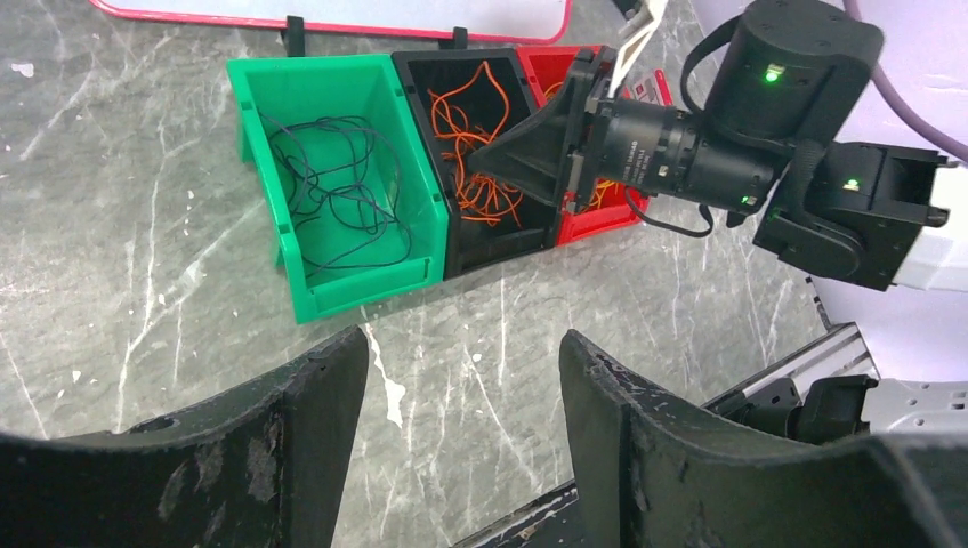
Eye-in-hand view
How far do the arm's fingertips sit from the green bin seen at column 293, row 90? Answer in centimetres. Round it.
30 centimetres

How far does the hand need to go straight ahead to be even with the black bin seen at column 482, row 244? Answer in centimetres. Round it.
20 centimetres

